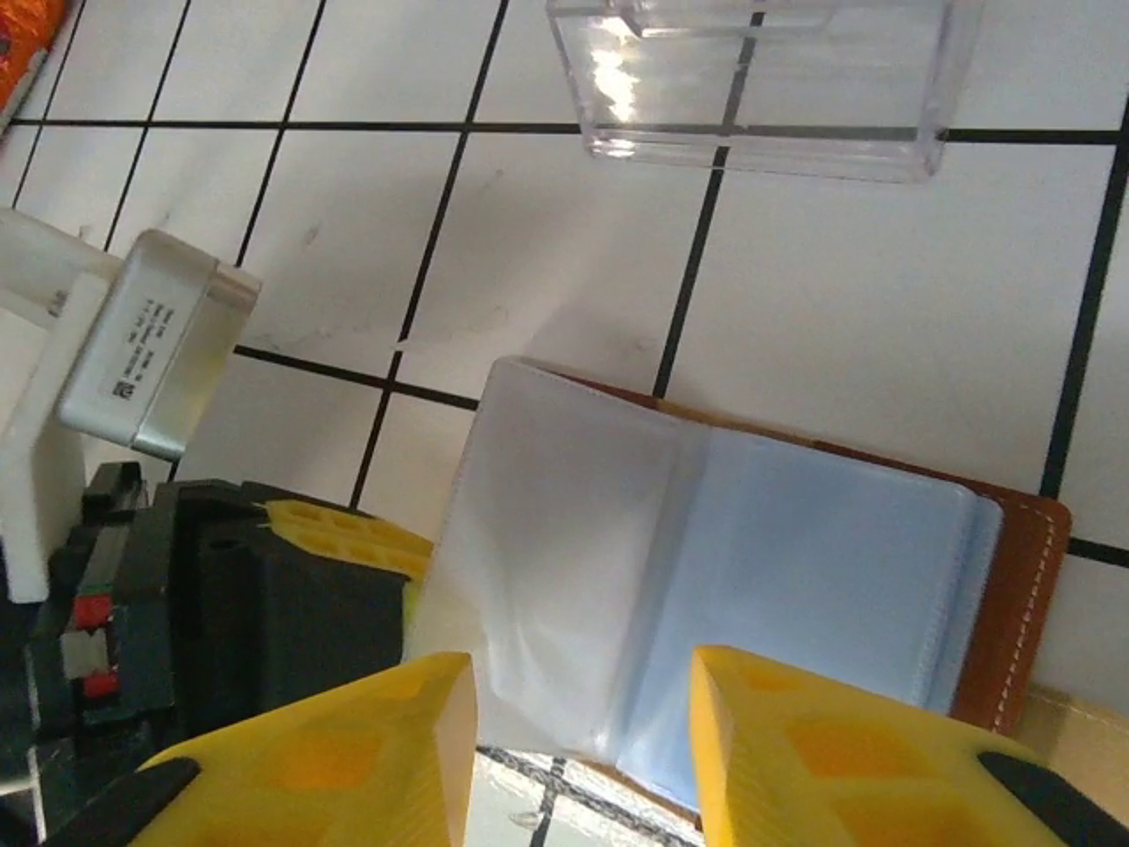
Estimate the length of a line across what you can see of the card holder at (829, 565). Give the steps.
Physical span ~ 15.3 cm
Edge pixels: (441, 537), (1023, 697)
Span in pixels = sqrt((1023 - 441)**2 + (697 - 537)**2) = 604 px
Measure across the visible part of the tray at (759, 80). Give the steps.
Physical span ~ 12.0 cm
Edge pixels: (570, 91), (960, 91)
Span in pixels = 960 - 570 = 390 px
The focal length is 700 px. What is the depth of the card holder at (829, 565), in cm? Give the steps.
Depth = focal length * physical span / span in pixels = 700 * 15.3 / 604 = 17.7 cm
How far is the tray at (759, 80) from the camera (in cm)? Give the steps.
Depth = focal length * physical span / span in pixels = 700 * 12.0 / 390 = 21.5 cm
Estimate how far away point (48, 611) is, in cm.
13.6
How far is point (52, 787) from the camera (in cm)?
12.3
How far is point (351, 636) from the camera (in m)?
0.166
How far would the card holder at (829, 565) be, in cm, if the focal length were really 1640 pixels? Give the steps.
Depth = focal length * physical span / span in pixels = 1640 * 15.3 / 604 = 41.5 cm
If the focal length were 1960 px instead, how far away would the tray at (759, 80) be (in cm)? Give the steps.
Depth = focal length * physical span / span in pixels = 1960 * 12.0 / 390 = 60.3 cm
